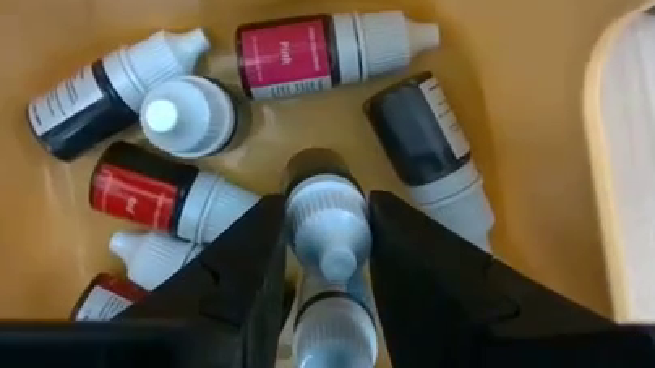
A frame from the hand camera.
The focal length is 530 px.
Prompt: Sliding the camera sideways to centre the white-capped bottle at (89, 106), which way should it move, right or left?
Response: left

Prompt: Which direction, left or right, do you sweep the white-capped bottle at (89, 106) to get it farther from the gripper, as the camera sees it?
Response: left

